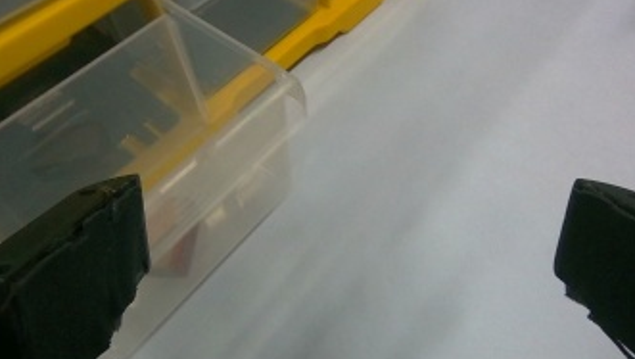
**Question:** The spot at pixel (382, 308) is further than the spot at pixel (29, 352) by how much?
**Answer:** 14.9 cm.

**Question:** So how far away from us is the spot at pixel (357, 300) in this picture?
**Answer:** 20.8 cm.

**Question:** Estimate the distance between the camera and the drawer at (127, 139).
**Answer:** 20.9 cm.

